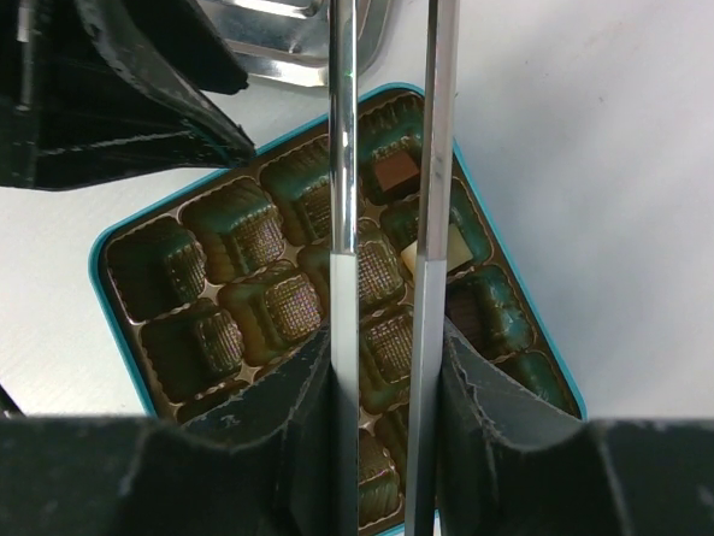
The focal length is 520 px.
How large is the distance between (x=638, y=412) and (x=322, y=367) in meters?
0.232

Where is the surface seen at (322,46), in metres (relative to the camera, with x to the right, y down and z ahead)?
(-0.019, -0.126, 0.296)

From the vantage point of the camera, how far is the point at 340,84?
9.9cm

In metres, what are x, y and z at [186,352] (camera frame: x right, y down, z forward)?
(-0.083, 0.041, 0.259)

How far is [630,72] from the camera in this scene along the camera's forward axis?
26.8 cm

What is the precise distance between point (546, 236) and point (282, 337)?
148mm

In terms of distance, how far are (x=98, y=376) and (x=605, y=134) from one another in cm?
32.0

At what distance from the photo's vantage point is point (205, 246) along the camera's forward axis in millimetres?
258

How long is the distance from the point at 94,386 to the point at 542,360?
256 mm

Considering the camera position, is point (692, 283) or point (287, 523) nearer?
point (287, 523)

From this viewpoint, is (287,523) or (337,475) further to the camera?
(337,475)

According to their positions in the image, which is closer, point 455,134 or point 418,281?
point 418,281

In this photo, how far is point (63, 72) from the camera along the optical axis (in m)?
0.149

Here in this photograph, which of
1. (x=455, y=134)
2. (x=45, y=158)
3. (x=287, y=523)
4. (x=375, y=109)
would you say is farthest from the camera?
(x=455, y=134)

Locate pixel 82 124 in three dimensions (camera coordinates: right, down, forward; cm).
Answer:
(-8.5, -4.5, 16.7)

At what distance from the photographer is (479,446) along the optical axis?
62 mm

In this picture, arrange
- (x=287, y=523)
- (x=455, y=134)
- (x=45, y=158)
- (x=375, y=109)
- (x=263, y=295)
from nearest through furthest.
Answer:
(x=287, y=523)
(x=45, y=158)
(x=375, y=109)
(x=263, y=295)
(x=455, y=134)

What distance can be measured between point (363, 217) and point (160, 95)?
121mm

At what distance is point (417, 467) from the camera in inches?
4.13

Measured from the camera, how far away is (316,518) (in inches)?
3.27

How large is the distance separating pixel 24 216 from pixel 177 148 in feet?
0.629

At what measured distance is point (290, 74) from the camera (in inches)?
11.46

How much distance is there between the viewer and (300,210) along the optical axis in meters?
0.257
